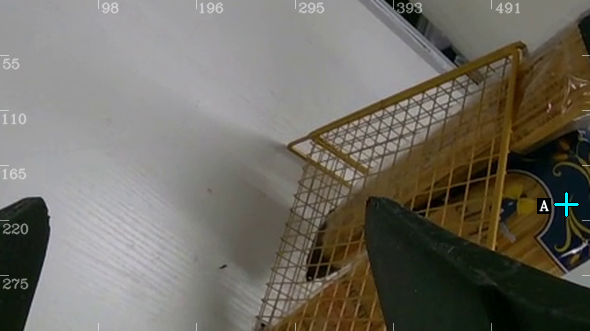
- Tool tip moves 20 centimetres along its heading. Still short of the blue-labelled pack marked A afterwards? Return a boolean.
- false
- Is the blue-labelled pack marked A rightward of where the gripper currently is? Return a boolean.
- true
